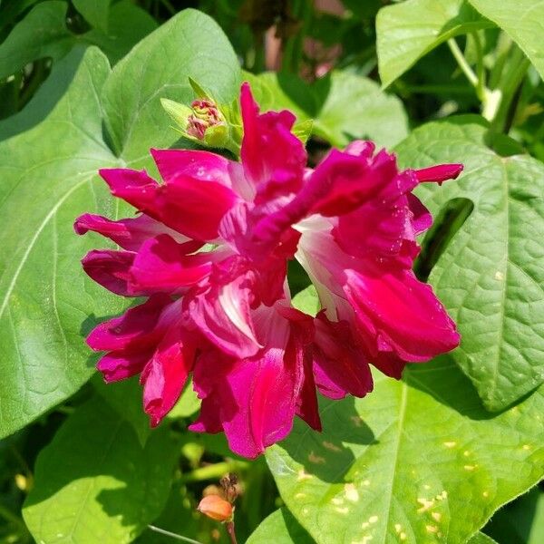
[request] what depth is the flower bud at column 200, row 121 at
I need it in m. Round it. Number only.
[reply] 0.28
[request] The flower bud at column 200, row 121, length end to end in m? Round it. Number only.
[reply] 0.02
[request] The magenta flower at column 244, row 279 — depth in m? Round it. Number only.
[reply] 0.25
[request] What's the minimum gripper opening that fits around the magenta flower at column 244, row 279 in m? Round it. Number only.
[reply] 0.07
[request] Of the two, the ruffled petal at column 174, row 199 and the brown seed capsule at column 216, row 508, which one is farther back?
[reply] brown seed capsule
